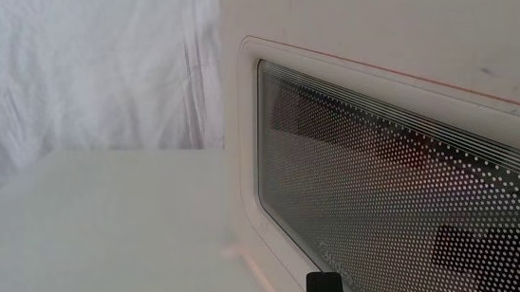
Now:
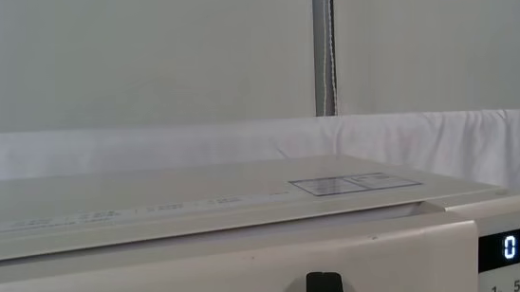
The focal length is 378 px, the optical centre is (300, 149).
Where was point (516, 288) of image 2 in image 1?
out of view
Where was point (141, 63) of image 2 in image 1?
out of view
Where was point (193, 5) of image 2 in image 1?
out of view
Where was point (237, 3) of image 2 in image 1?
out of view
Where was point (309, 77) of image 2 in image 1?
out of view
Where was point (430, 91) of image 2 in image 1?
out of view
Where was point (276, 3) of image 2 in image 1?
out of view
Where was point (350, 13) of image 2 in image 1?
out of view
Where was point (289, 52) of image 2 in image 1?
out of view
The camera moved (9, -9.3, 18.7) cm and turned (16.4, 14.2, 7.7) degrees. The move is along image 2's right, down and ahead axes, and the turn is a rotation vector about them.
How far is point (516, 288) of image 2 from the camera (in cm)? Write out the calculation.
Same point in image 1: out of view, so can't triangulate
Depth by eye: about 25.1 cm
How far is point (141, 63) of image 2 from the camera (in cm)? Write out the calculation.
Same point in image 1: out of view, so can't triangulate
Depth by eye: about 69.2 cm
